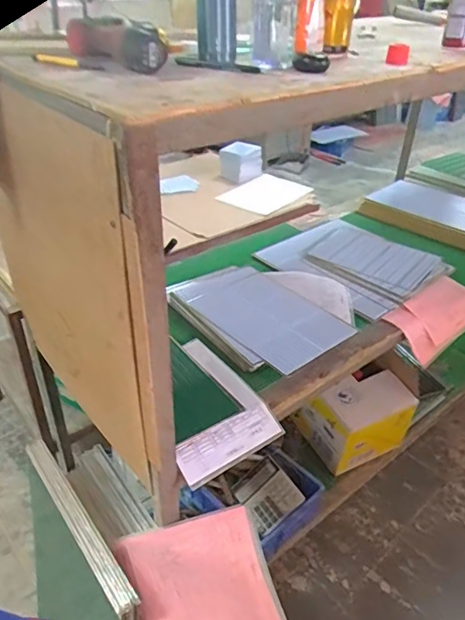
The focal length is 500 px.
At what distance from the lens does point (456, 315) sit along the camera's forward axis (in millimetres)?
1331

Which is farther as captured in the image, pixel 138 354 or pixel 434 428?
pixel 434 428

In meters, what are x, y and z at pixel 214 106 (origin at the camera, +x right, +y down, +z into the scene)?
(-0.021, -0.234, 0.574)

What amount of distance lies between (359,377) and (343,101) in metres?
1.06

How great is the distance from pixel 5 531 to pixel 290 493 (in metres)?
0.88

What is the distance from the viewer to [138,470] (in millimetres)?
1492

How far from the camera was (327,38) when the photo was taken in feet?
2.74

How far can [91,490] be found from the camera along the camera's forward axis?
3.301 feet

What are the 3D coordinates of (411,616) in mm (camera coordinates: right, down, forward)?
(491, 838, 1363)

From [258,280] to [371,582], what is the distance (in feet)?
3.06

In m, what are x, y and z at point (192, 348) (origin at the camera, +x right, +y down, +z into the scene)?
(-0.090, 0.086, 1.121)

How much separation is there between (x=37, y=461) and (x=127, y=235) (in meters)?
0.61

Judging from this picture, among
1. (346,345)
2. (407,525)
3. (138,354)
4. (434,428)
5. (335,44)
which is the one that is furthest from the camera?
(434,428)

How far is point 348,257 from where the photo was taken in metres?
1.48

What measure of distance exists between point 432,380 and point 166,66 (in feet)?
5.02

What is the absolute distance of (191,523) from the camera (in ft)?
3.06

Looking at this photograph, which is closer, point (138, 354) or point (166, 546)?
point (138, 354)

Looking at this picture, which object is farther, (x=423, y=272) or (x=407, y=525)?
(x=407, y=525)

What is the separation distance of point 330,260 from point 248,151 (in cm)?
69.4

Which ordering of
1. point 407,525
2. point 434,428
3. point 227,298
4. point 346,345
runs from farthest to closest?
point 434,428
point 407,525
point 227,298
point 346,345

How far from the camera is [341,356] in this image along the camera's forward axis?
3.786ft

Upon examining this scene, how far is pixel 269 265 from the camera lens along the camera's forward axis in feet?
4.89

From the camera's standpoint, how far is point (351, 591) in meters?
1.41
